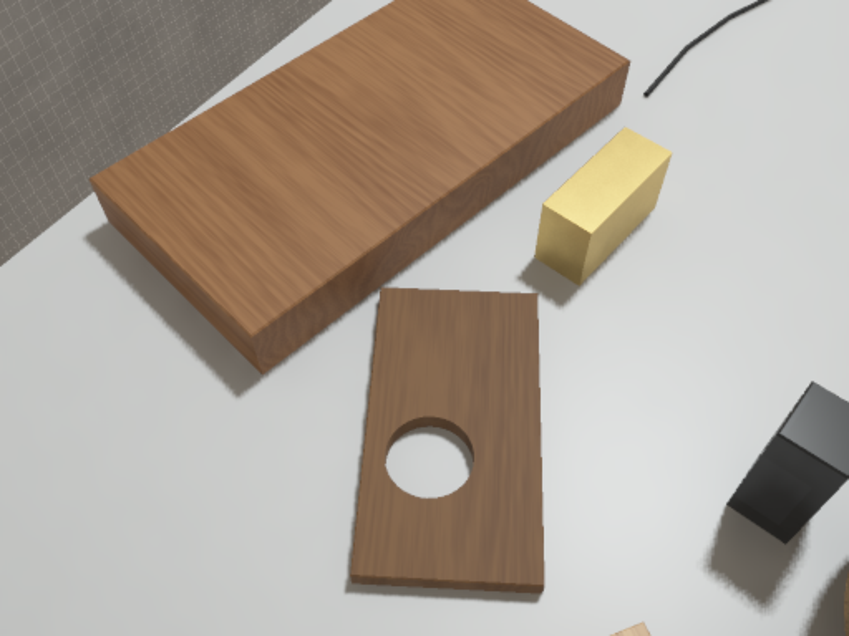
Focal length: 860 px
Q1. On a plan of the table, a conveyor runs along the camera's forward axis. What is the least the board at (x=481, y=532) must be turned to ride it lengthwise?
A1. 4 degrees

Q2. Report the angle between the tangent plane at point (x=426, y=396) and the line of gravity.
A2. 90 degrees

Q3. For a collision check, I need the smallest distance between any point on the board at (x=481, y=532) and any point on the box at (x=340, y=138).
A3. 0.5 cm

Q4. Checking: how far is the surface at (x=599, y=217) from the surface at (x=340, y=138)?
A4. 12.4 cm

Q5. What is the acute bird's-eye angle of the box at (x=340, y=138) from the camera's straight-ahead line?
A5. 47 degrees

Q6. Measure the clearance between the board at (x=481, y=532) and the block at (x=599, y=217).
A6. 2.0 cm

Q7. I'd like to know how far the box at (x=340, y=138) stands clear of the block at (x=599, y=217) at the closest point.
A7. 3.1 cm

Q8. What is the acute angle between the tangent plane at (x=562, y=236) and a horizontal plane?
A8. 90 degrees

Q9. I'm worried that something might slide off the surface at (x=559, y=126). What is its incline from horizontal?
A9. 90 degrees

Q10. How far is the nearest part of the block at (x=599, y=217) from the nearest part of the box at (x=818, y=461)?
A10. 10.3 cm

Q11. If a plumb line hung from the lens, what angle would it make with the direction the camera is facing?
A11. 35 degrees

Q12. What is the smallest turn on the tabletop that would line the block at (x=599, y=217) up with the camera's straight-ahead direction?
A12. 42 degrees

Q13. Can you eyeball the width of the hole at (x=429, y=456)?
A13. 3.4 cm

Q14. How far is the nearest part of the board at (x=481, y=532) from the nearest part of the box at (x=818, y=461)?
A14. 6.9 cm

